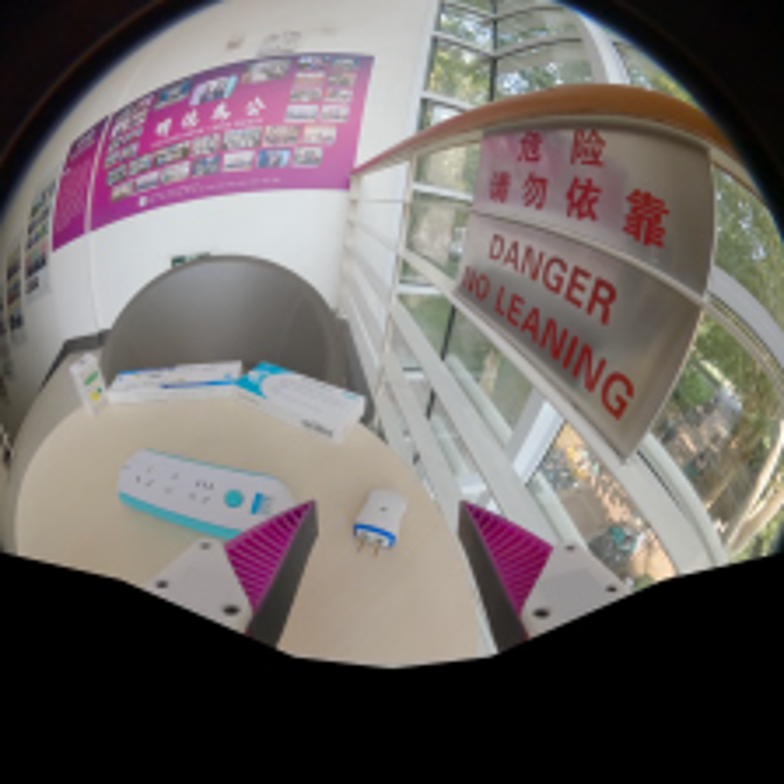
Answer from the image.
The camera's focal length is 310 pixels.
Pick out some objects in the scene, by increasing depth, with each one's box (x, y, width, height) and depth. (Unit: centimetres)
1. white power strip: [119, 452, 175, 87], 20.5 cm
2. small white box: [234, 364, 130, 80], 33.0 cm
3. small white box: [108, 360, 134, 42], 34.3 cm
4. gray chair: [102, 256, 244, 132], 88.7 cm

